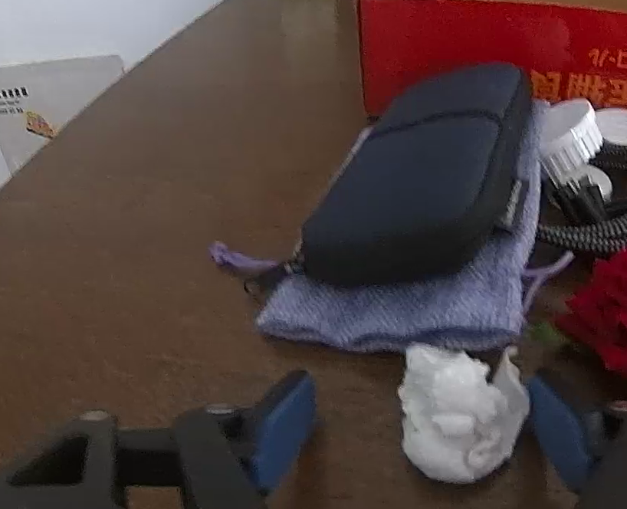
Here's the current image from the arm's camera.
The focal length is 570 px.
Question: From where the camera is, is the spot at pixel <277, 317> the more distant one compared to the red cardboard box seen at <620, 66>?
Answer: nope

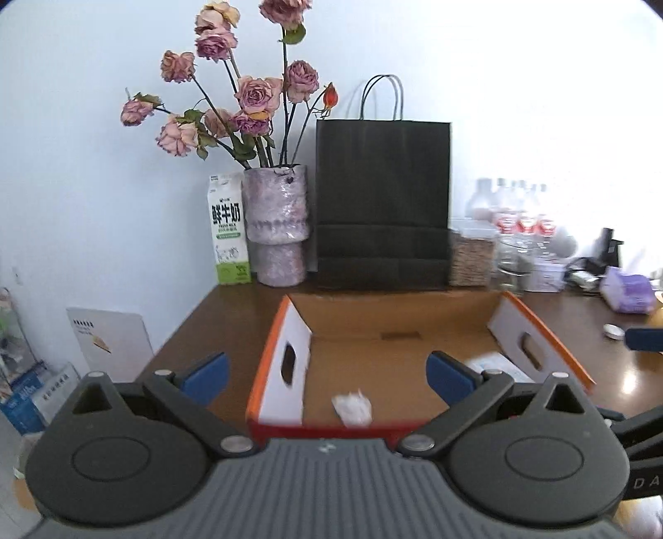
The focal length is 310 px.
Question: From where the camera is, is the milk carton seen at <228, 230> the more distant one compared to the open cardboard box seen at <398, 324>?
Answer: yep

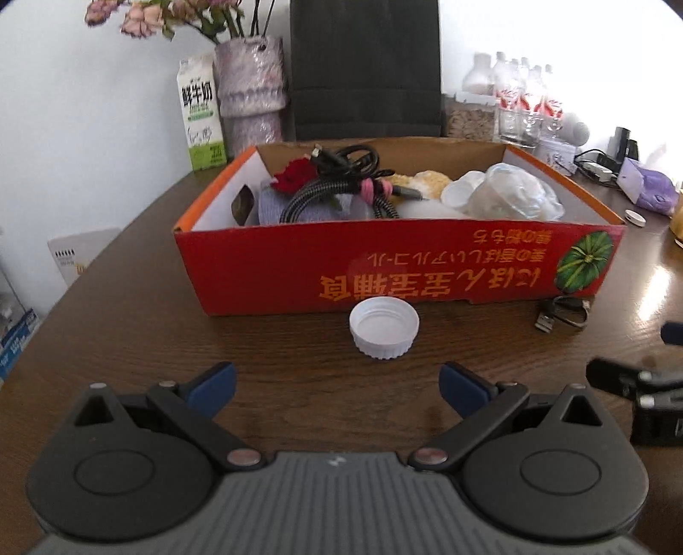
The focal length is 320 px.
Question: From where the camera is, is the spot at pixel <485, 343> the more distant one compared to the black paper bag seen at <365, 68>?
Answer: nope

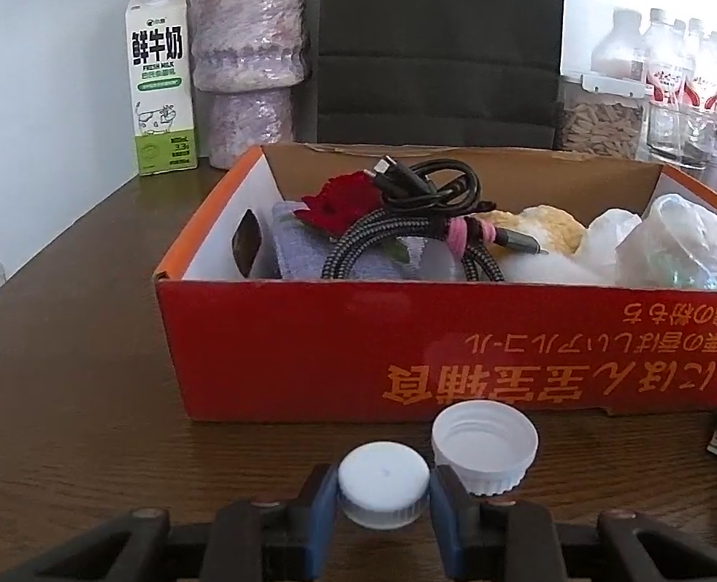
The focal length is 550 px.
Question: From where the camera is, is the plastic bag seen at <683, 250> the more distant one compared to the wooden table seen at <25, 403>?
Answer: nope

